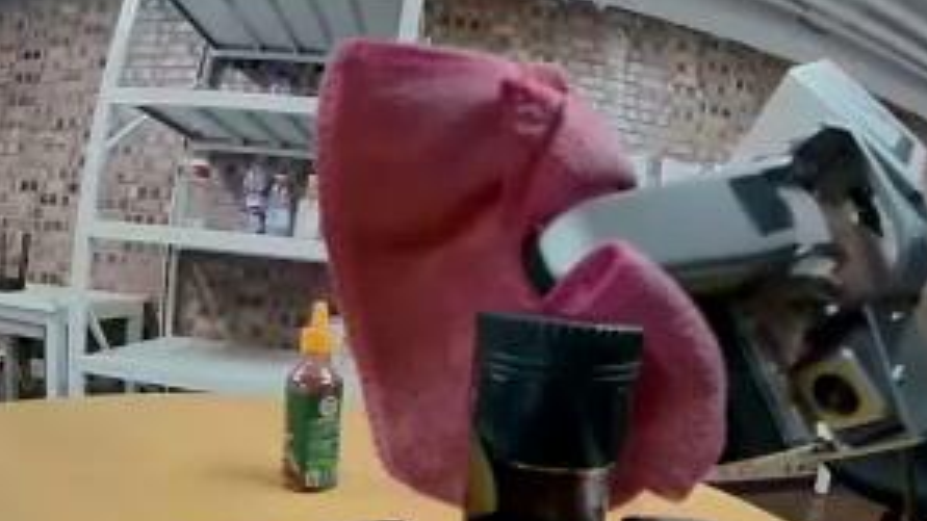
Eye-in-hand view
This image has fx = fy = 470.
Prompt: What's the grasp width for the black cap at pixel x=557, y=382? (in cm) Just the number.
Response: 2.8

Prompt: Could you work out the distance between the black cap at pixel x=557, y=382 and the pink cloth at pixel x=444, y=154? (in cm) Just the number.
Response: 6.9

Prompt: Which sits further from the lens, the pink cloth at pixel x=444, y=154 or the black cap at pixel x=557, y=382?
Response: pink cloth

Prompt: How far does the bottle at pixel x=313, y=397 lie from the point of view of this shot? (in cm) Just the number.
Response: 40.7

